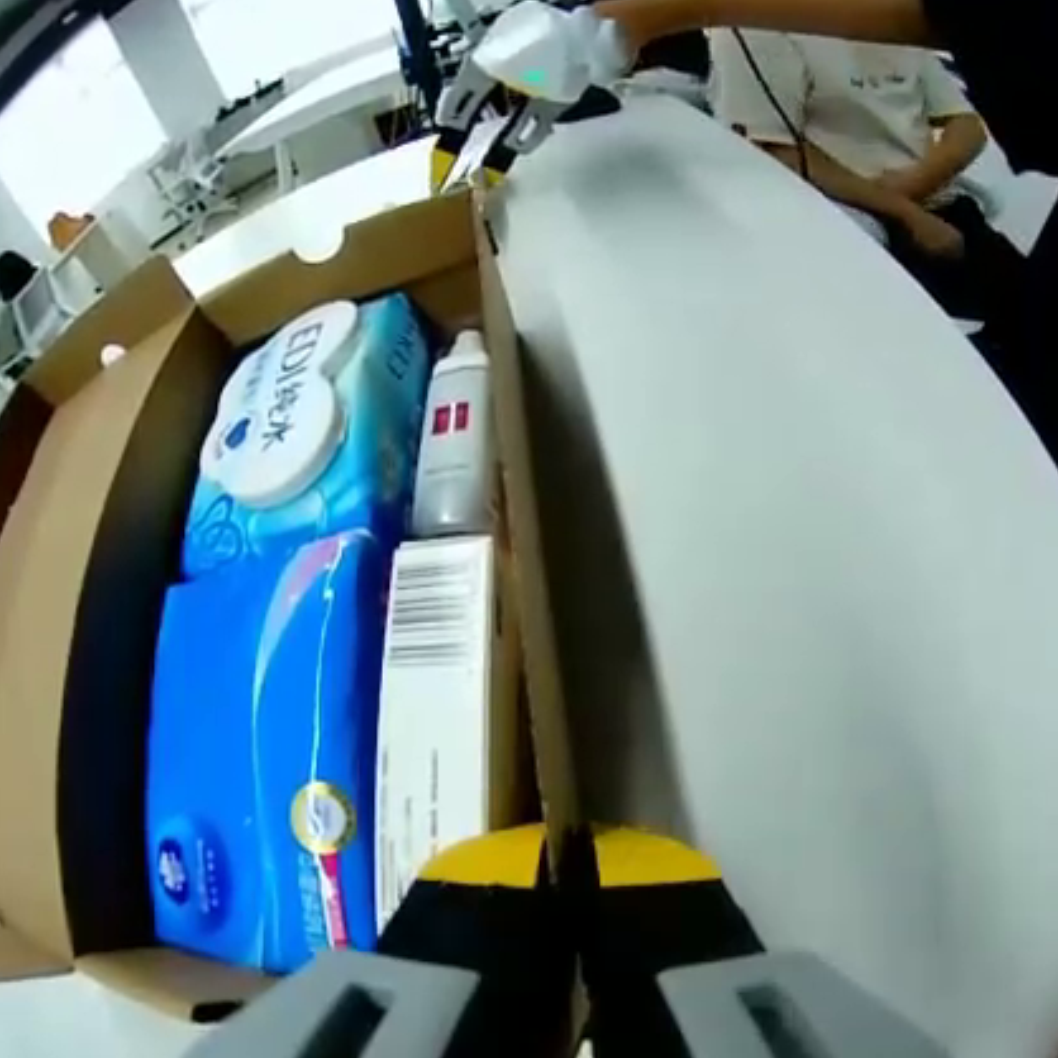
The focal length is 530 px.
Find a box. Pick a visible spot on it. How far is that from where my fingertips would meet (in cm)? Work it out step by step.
Where the fingertips would meet: at (546, 798), depth: about 12.4 cm
Box: at (449, 788), depth: about 11.4 cm
Forward = object depth - fingertip depth = 11.4 - 12.4 = -1.0 cm
Right of the fingertips: about -2.2 cm
Down from the fingertips: about -0.6 cm
Distance = sqrt(forward^2 + right^2 + down^2) = sqrt((-1.0)^2 + (-2.2)^2 + (-0.6)^2) = 2.5 cm
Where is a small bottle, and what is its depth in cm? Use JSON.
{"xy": [454, 449], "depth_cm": 19.9}
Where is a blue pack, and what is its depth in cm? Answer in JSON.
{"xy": [261, 732], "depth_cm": 13.5}
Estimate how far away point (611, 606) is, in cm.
19.5
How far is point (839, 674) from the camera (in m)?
0.17
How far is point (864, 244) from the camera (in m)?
0.27
